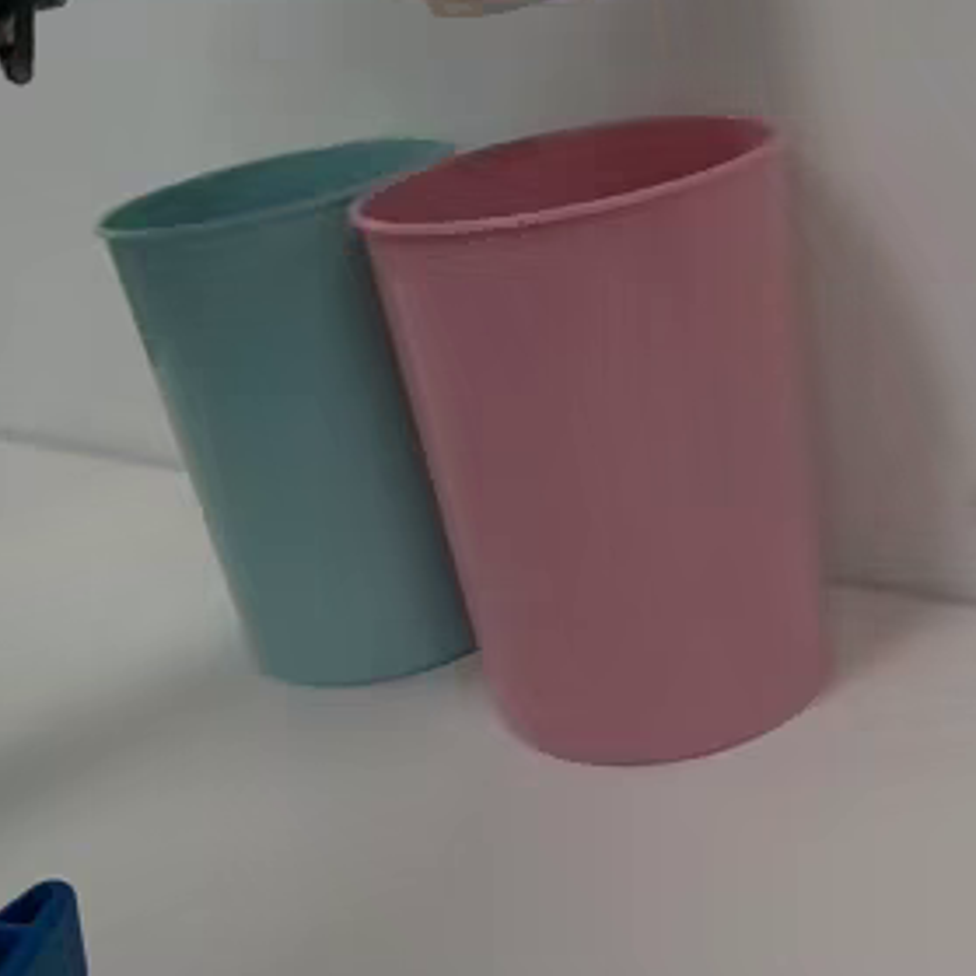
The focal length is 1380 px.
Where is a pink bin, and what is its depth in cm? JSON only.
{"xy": [610, 393], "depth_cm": 46.4}
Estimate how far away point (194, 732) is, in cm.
62.0
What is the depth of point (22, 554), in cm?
85.2
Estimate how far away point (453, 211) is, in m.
0.586
